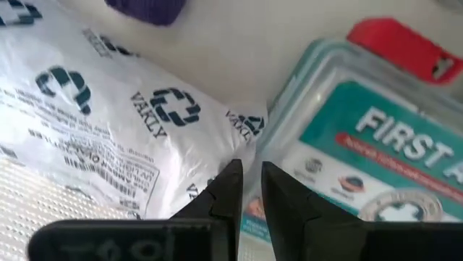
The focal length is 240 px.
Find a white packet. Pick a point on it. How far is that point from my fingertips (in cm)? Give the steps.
Where the fingertips would meet: at (254, 173), depth: about 11.0 cm
White packet: at (132, 138), depth: about 11.4 cm
Forward = object depth - fingertip depth = 11.4 - 11.0 = 0.4 cm
Right of the fingertips: about -5.9 cm
Down from the fingertips: about -1.6 cm
Total distance = sqrt(forward^2 + right^2 + down^2) = sqrt(0.4^2 + (-5.9)^2 + (-1.6)^2) = 6.1 cm
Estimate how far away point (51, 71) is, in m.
0.11
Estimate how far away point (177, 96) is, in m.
0.12
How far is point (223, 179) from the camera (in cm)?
8.4
